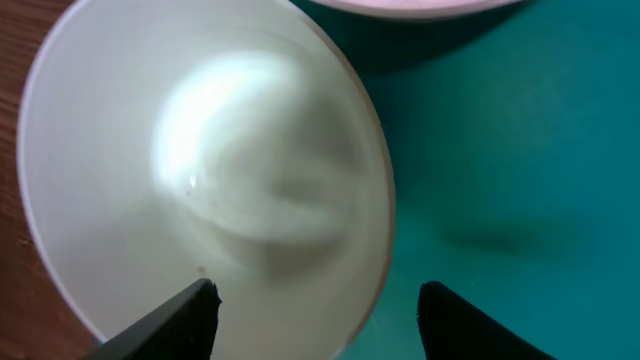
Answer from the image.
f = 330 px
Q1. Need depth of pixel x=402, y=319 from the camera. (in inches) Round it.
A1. Maybe 5 inches.

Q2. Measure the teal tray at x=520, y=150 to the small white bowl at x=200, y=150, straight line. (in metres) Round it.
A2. Straight line: 0.12 metres.

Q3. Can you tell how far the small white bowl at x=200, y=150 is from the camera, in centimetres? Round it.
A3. 13 centimetres.

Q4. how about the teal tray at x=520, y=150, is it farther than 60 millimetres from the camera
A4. yes

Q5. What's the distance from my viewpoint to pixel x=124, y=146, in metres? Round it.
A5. About 0.12 metres.

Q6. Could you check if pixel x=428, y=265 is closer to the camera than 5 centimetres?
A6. no

